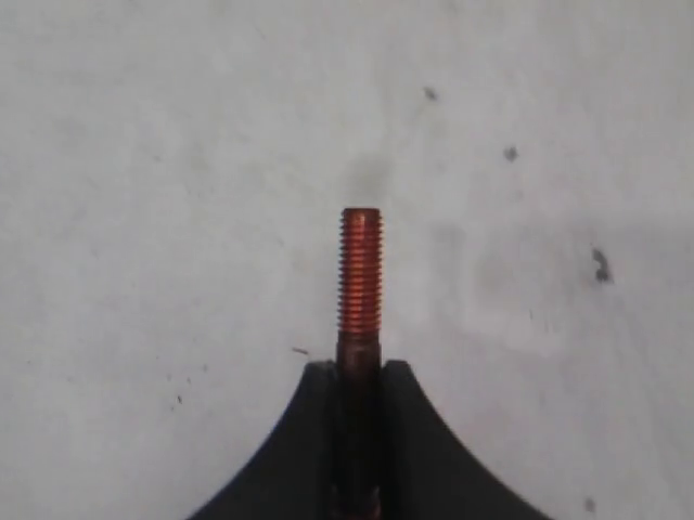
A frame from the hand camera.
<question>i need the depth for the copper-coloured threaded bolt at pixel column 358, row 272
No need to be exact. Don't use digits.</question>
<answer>Ten centimetres.</answer>
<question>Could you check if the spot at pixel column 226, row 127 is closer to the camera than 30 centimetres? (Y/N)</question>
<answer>Y.</answer>
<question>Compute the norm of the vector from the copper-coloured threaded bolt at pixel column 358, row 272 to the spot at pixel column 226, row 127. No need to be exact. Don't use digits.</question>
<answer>Eight centimetres.</answer>
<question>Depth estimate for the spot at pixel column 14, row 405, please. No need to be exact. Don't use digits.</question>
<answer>Seventeen centimetres.</answer>
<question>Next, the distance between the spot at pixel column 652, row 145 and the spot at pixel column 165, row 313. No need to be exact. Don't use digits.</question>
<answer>Sixteen centimetres.</answer>
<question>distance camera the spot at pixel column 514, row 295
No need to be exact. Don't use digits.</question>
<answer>Seventeen centimetres.</answer>
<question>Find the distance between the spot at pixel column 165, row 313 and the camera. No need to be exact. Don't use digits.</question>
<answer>Seventeen centimetres.</answer>
